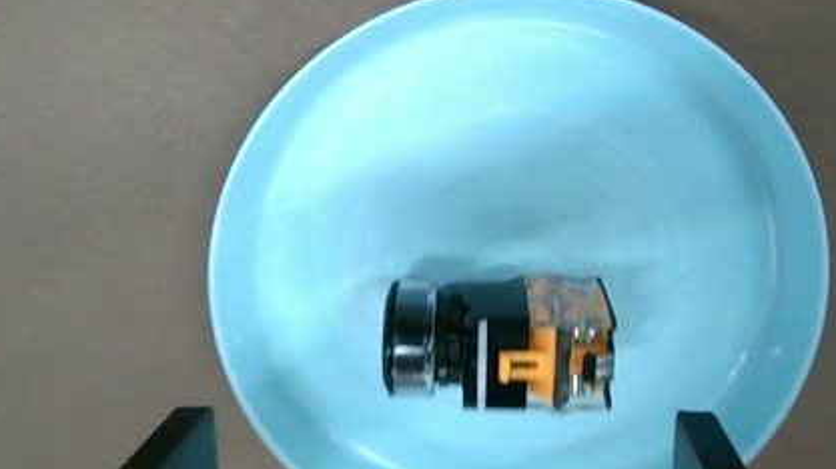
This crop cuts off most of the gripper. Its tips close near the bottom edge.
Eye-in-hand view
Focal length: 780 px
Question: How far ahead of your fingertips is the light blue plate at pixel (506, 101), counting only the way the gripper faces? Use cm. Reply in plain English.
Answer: Along where the gripper points, the separation between its tips and the light blue plate at pixel (506, 101) is 7.3 centimetres.

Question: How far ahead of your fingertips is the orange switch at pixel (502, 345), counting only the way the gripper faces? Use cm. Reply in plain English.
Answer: Along where the gripper points, the separation between its tips and the orange switch at pixel (502, 345) is 5.4 centimetres.

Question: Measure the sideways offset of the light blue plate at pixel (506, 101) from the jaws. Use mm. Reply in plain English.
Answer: The arm's lateral step to align the jaws with the light blue plate at pixel (506, 101) is 14 millimetres right.

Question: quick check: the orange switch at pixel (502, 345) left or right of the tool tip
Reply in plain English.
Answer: The side of the gripper that the orange switch at pixel (502, 345) is on is the right.

